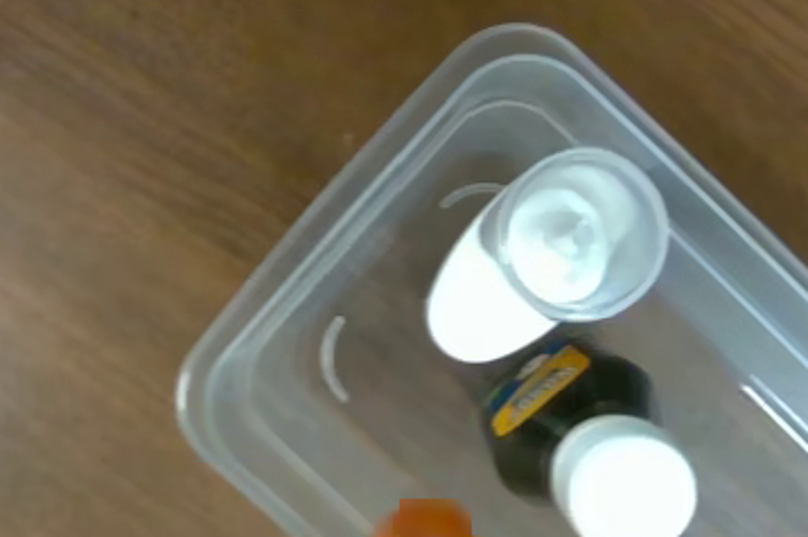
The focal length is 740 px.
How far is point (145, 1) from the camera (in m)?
0.264
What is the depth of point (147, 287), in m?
0.278
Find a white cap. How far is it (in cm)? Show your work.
Pixel: (621, 477)
Endpoints: (571, 524), (676, 445)
Span in the image = sqrt((676 - 571)**2 + (524 - 445)**2) = 131 px
Real span ~ 2.9 cm
Depth = focal length * real span / span in the image = 740 * 2.9 / 131 = 16.4 cm
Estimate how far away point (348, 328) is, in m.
0.278
